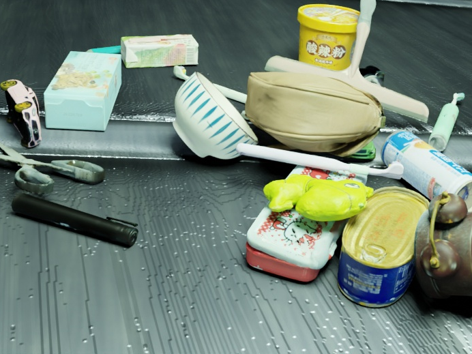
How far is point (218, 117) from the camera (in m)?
0.738
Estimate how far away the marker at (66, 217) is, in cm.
61.2
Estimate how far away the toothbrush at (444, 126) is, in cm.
96.5
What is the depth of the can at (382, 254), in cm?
61.4
